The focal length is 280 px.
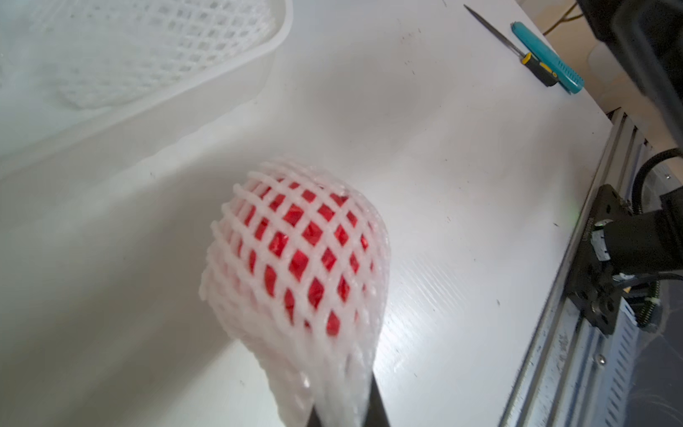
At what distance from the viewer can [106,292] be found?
0.546 ft

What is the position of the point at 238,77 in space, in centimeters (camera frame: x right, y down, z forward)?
(-6.6, -8.2, 18.2)

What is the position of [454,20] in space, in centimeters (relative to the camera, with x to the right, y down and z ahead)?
(15.3, -24.3, 37.4)

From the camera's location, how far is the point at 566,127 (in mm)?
402

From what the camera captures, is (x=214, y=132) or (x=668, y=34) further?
(x=214, y=132)

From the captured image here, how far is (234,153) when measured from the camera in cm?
21.6

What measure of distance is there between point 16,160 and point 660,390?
22.74 inches

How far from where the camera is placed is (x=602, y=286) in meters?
0.31

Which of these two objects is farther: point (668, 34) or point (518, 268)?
point (518, 268)

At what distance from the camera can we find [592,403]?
0.885ft

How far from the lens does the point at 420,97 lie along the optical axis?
30.7 centimetres

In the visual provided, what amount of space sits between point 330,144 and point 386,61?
0.411ft

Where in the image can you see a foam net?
[297,230]

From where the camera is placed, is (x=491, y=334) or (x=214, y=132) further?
(x=491, y=334)

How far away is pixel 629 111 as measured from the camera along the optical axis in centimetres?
48.9

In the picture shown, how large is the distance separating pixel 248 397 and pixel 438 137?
0.27 m

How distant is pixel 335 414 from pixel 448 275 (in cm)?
21.6

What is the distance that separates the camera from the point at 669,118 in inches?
3.21
